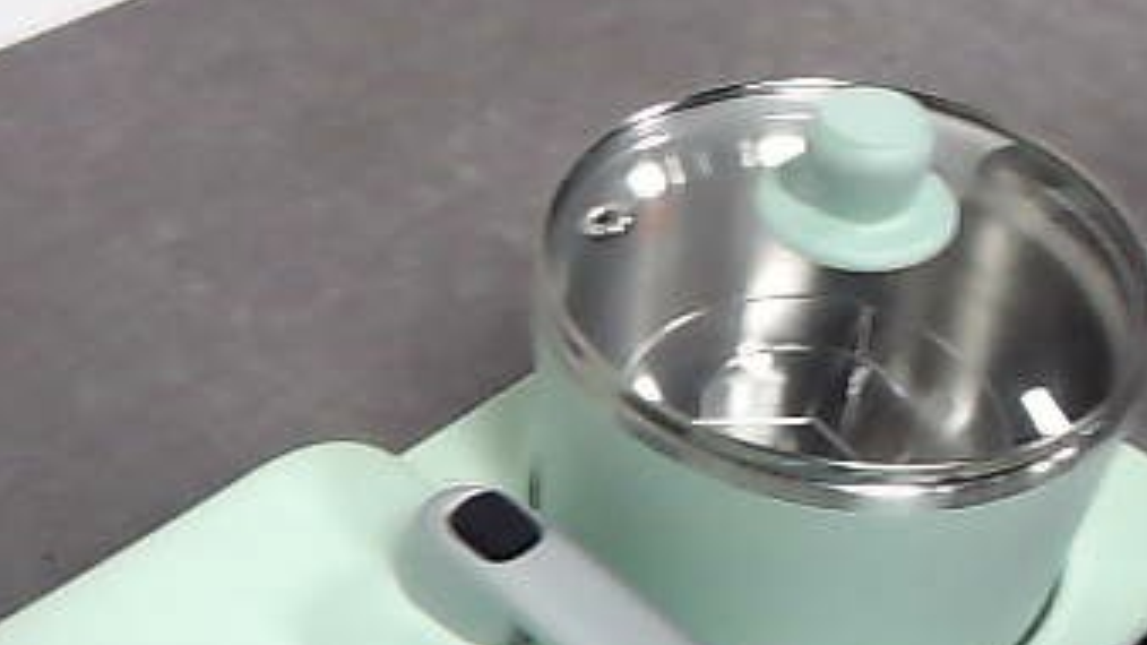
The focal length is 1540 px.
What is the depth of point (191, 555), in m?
0.396
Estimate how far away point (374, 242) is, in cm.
62.6
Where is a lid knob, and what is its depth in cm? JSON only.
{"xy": [856, 205], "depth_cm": 37.2}
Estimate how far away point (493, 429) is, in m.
0.465
